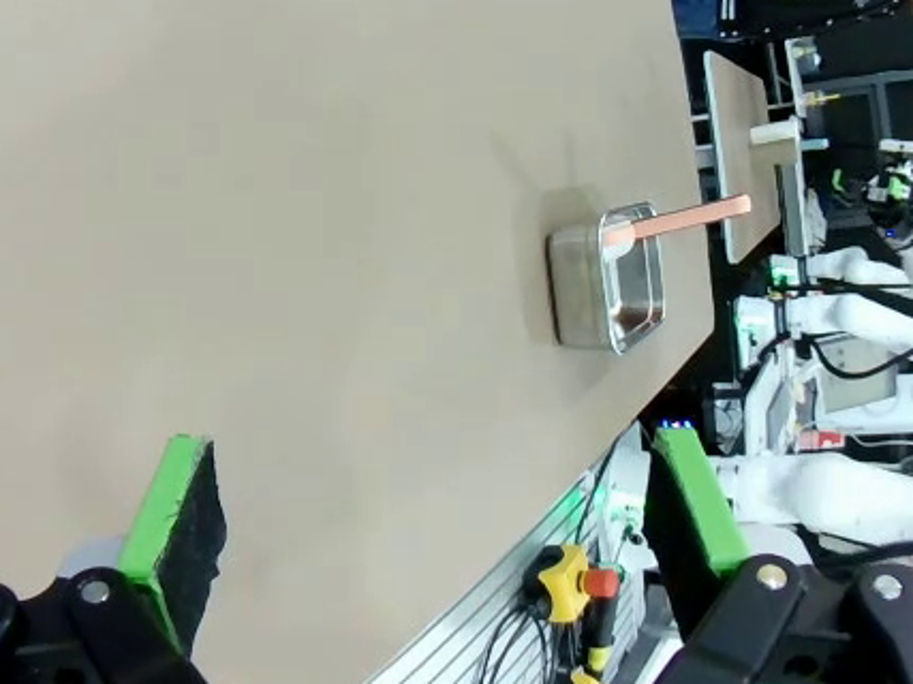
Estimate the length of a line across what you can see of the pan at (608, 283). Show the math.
Physical size ≈ 11.7 cm
Edges: (600, 218), (614, 354)
Size in pixels = √((614 − 600)² + (354 − 218)²) = 137 px
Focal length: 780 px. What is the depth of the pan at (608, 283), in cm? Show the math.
Depth = focal length × physical size / size in pixels = 780 × 11.7 / 137 = 66.6 cm
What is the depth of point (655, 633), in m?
1.279
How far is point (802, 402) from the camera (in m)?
2.863
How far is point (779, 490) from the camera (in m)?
0.999
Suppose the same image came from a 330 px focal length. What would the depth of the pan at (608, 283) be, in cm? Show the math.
Depth = focal length × physical size / size in pixels = 330 × 11.7 / 137 = 28.2 cm
